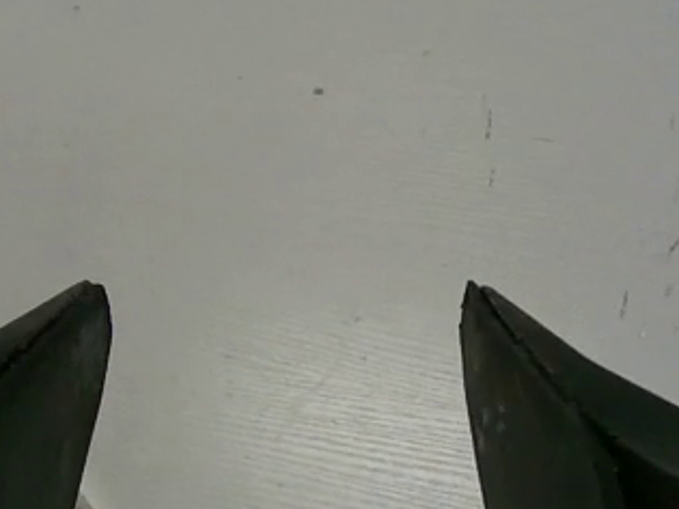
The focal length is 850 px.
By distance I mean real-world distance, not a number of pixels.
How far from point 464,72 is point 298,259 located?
6.39 inches

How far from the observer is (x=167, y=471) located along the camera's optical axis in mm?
462

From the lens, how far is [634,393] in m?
0.097

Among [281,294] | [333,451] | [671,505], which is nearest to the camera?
[671,505]

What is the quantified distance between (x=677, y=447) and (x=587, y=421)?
0.033 ft

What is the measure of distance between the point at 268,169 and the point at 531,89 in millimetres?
171

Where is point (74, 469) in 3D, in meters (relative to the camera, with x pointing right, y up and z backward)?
(-0.041, -0.033, -0.132)

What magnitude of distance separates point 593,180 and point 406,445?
18.7cm

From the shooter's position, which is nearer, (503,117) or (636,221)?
(636,221)

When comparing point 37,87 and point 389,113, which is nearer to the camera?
point 389,113

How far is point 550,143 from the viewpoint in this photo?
506 mm

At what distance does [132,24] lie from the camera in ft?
1.968

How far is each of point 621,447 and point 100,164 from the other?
0.514m

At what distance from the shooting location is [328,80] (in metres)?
0.551

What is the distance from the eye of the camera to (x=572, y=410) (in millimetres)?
90

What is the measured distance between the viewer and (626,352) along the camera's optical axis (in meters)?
0.448

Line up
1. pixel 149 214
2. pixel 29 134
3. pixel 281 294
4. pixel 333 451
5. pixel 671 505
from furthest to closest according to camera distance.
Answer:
pixel 29 134 → pixel 149 214 → pixel 281 294 → pixel 333 451 → pixel 671 505

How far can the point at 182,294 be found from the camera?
19.85 inches

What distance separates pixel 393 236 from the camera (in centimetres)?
49.7

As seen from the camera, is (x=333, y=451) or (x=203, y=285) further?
(x=203, y=285)

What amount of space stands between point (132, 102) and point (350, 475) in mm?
292

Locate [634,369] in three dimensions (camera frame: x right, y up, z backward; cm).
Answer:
(15.3, -5.9, -44.4)

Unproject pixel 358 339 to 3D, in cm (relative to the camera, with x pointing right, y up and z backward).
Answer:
(1.1, -4.7, -47.5)
